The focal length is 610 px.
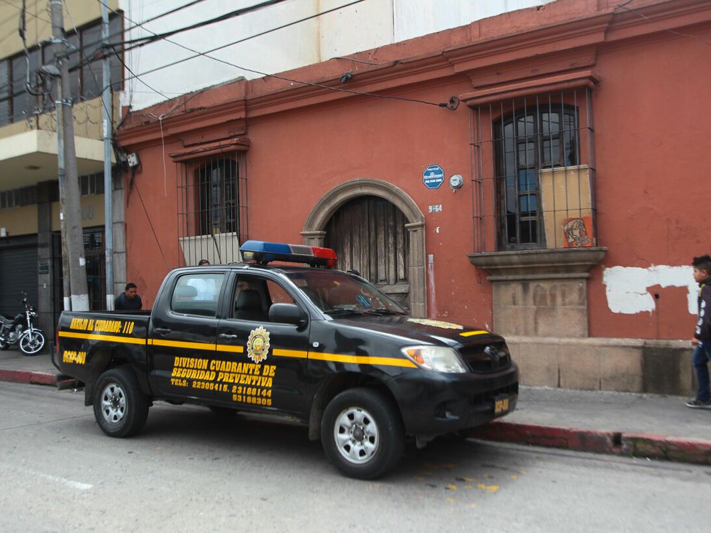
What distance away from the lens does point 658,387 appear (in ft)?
25.1

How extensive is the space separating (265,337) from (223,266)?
107 centimetres

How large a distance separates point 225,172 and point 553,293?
714 cm

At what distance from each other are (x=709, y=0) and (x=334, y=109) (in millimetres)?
5889

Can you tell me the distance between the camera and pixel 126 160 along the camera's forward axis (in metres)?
13.9

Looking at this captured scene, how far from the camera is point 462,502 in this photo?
4542 millimetres

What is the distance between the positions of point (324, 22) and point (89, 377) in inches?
357

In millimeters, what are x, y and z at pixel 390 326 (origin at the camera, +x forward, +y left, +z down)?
(5189, -295, 511)

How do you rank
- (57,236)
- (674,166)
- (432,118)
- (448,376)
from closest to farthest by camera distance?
(448,376) → (674,166) → (432,118) → (57,236)

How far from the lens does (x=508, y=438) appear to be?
6.43 meters

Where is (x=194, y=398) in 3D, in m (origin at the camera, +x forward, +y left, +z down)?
(6.05, 1.58, 1.29)

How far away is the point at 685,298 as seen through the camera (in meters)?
7.65

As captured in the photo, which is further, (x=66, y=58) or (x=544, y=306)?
(x=66, y=58)

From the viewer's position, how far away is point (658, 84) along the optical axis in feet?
25.9

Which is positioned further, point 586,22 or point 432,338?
point 586,22

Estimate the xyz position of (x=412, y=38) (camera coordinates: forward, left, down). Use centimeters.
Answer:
(1068, -99, -398)

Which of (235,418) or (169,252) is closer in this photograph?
(235,418)

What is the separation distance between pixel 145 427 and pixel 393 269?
15.6ft

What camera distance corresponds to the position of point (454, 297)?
371 inches

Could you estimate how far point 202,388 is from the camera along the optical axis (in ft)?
19.6

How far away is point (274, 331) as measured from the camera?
18.3 feet

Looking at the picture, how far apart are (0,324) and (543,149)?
13.6 metres

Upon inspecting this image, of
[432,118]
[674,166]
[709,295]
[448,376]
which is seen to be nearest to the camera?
[448,376]
